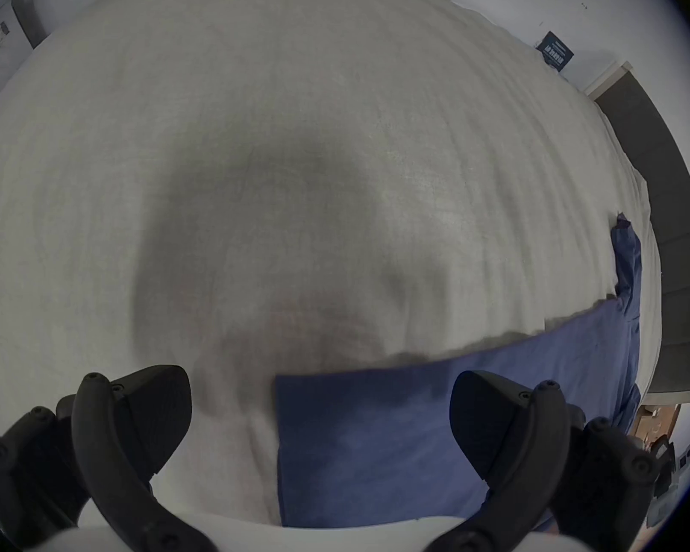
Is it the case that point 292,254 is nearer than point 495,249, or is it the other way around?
point 292,254

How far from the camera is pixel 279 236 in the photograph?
11.4 cm

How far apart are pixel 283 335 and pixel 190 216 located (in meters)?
0.08

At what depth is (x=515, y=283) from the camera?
143 millimetres

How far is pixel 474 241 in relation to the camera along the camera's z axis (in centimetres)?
13.8

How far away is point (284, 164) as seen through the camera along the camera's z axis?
0.393 feet

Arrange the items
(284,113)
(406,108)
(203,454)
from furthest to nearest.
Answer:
(406,108), (284,113), (203,454)

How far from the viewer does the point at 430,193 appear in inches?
5.30

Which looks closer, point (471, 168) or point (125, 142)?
point (125, 142)

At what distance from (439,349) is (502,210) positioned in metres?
0.11

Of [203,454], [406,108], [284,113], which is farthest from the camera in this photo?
[406,108]

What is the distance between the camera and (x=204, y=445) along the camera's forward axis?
0.294 feet

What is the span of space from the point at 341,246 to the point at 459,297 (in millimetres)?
74

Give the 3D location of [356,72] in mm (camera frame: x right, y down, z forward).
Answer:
(13, -153, 141)

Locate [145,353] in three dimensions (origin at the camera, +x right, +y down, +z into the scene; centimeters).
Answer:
(-9.8, 4.2, 9.0)

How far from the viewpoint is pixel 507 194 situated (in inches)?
6.09

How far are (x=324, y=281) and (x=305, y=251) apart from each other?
1.7 centimetres

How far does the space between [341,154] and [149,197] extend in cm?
11.3

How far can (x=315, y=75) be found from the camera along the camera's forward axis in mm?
132

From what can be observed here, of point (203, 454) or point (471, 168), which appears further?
point (471, 168)

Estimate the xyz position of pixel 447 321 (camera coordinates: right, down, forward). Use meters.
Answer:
(0.057, 0.026, 0.126)

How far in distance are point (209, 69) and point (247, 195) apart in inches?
4.75

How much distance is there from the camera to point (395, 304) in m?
0.12
